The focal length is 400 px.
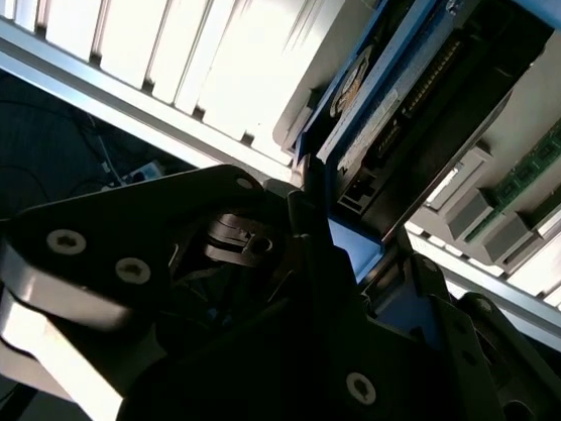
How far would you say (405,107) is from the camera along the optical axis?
4.61 inches

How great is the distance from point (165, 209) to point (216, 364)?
1.48 inches

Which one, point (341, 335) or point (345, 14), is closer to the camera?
point (341, 335)

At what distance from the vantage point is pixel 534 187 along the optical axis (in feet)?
0.896

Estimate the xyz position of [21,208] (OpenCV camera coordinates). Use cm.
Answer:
(-89.5, -0.7, 140.4)

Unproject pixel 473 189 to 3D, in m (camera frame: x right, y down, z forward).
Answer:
(0.139, -0.015, 0.281)

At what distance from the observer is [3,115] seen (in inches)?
48.67

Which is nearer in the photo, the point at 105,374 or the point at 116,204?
the point at 105,374

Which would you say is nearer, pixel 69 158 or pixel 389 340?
pixel 389 340

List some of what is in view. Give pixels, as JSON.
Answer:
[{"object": "disk", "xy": [393, 100]}]

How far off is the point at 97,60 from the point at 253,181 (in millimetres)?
230

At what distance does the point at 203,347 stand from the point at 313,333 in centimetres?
1.9

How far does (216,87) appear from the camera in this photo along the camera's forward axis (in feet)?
0.921

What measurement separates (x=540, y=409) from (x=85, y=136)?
1.353 m

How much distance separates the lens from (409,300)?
0.109 metres

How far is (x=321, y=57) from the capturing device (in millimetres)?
256

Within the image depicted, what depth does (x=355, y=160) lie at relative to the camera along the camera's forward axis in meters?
0.131

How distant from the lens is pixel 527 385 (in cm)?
9.2
